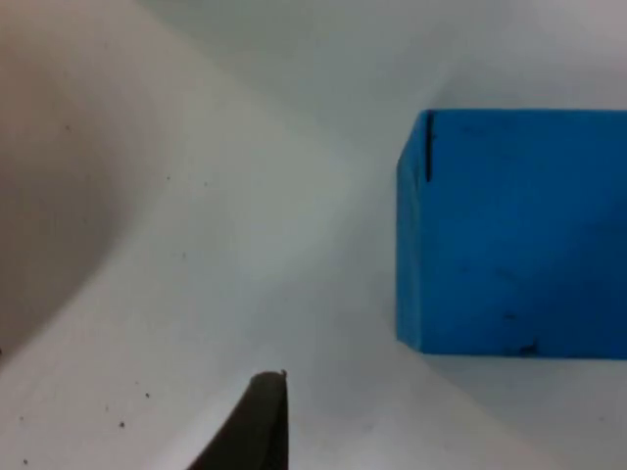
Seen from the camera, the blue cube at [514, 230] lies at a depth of 11.7 cm.
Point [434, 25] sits 17.3 cm from the camera.
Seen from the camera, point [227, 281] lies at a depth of 16.8 cm.
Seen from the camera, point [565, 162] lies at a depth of 11.8 cm.
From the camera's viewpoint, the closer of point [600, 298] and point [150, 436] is point [600, 298].
